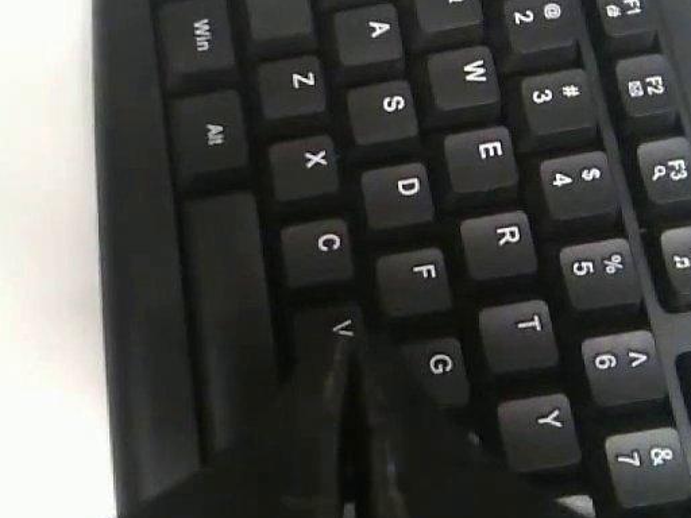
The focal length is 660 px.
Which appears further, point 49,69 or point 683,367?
point 49,69

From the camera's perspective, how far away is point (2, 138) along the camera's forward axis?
17.1 cm

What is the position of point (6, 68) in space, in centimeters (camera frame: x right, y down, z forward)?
(-8.9, -5.0, 17.4)

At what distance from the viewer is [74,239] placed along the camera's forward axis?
0.17 meters

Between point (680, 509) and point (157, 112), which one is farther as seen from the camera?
point (157, 112)

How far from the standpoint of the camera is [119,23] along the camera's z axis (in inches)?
6.28

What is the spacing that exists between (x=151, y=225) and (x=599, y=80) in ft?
0.35

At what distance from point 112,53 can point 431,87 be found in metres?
0.08

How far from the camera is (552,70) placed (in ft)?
0.50

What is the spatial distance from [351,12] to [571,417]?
101mm

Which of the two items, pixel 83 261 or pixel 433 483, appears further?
pixel 83 261

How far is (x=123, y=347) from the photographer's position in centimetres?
14.8

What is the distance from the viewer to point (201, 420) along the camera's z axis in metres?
0.14

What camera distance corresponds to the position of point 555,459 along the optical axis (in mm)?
136

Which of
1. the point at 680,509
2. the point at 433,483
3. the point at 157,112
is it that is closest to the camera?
the point at 433,483

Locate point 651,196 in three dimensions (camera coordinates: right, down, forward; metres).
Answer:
(0.065, -0.013, 0.143)

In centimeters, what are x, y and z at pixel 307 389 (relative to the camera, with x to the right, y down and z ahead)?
(-0.5, 1.8, 9.3)

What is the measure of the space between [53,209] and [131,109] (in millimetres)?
35

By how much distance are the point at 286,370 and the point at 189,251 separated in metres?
0.03

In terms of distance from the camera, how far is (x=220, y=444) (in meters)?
0.14

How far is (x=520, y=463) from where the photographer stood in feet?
0.45

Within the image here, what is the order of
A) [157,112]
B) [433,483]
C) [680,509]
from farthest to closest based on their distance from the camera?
[157,112] → [680,509] → [433,483]
